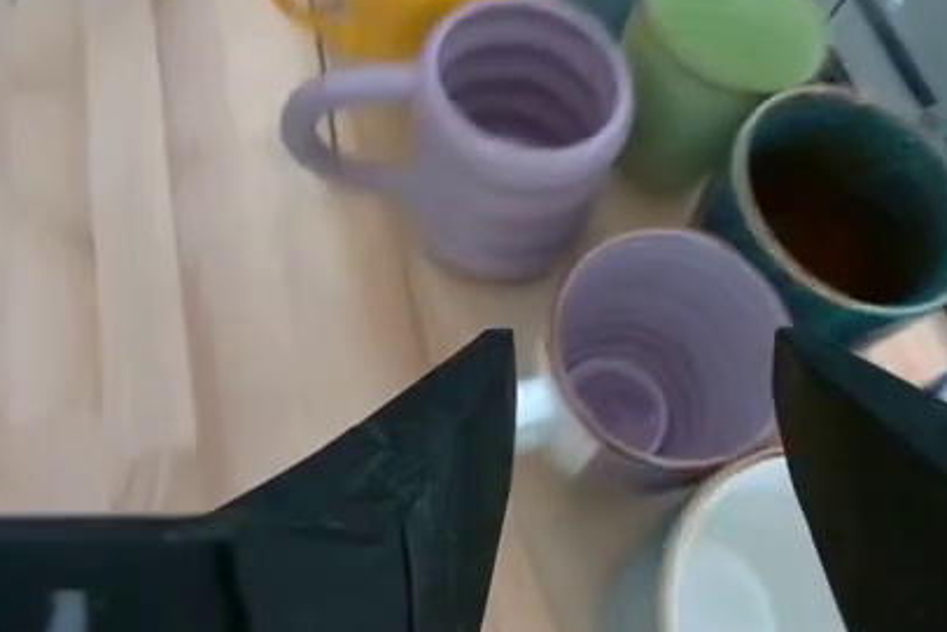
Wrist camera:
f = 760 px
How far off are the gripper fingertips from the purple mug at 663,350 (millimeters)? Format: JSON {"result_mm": 191}
